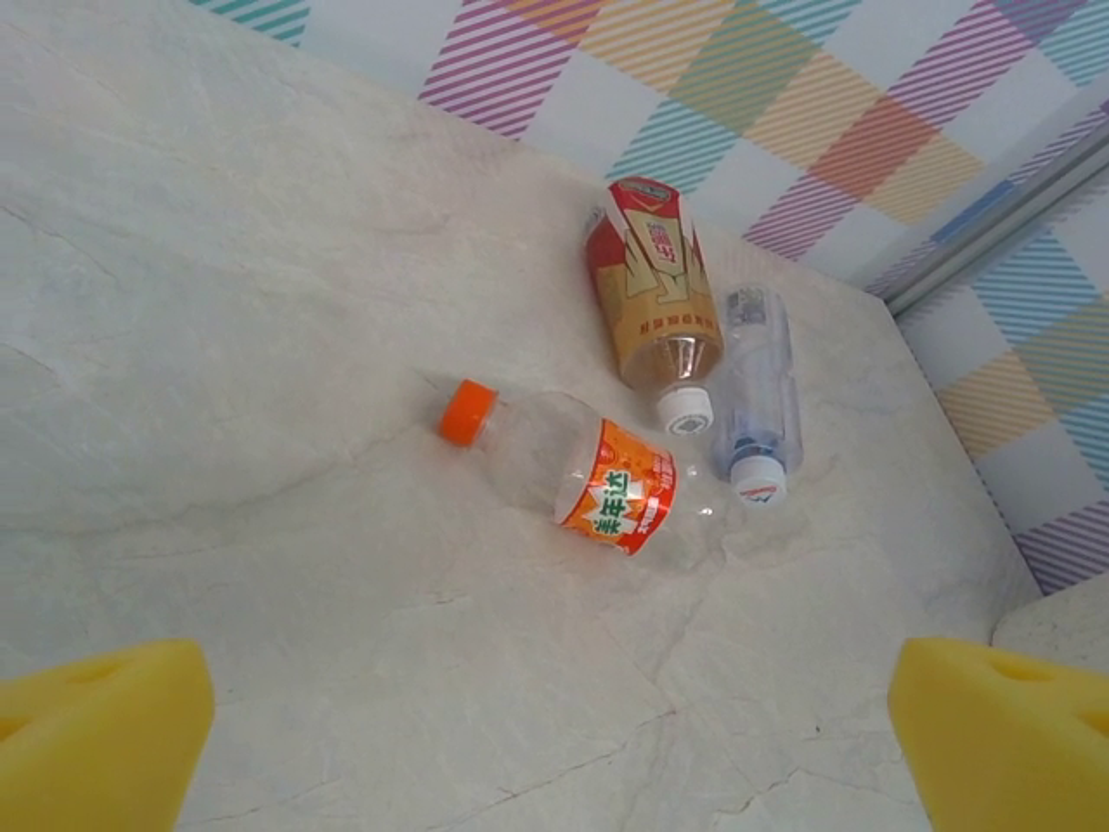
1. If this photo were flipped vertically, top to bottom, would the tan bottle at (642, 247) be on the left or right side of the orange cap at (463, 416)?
Right.
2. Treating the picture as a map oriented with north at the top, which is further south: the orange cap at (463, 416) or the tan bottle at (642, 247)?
The orange cap.
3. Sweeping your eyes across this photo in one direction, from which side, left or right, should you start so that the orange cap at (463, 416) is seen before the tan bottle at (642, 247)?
Left.
